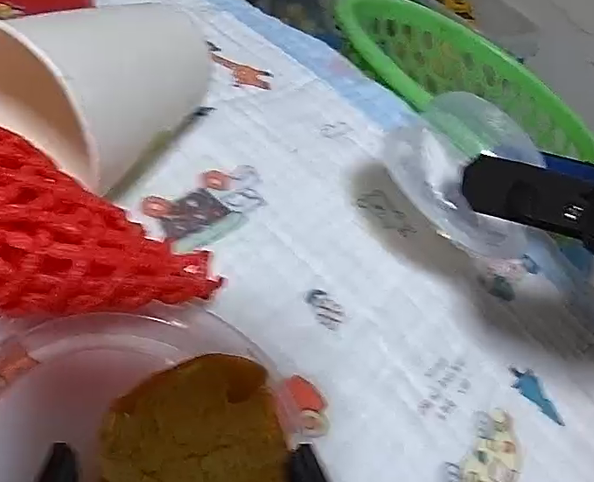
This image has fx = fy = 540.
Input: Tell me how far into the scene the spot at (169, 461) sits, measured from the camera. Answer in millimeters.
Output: Roughly 103 mm.
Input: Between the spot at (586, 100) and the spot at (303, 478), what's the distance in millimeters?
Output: It comes to 1046 mm.
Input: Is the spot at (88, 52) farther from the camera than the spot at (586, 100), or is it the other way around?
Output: the spot at (586, 100)
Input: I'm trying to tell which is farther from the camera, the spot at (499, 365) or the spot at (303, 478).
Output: The spot at (499, 365) is further.
